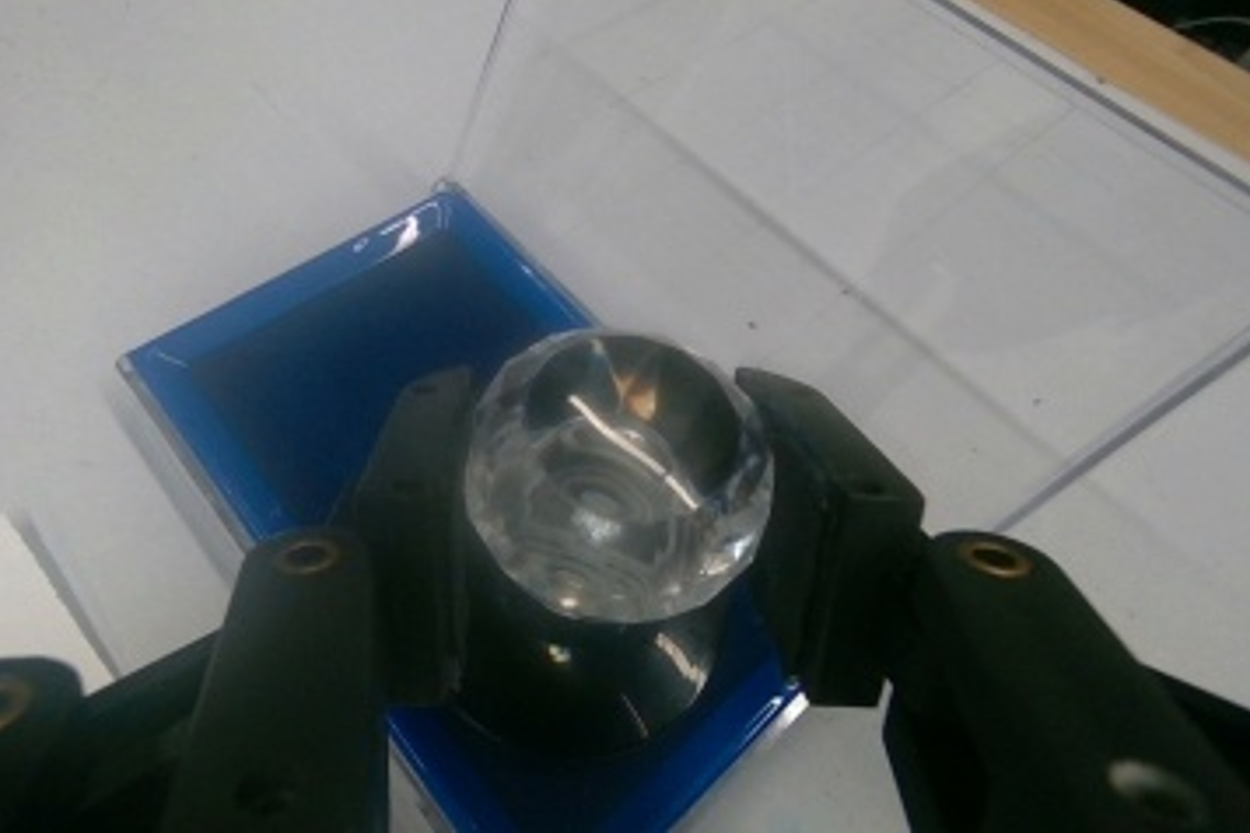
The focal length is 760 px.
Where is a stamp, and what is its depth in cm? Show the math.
Position in the image: (614, 453)
Edge pixels: (478, 538), (758, 548)
Apparent size = √((758 − 478)² + (548 − 538)²) = 280 px
Real size ≈ 3.1 cm
Depth = focal length × real size / apparent size = 760 × 3.1 / 280 = 8.4 cm
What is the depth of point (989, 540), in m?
0.073
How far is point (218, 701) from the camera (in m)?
0.054
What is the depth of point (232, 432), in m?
0.149
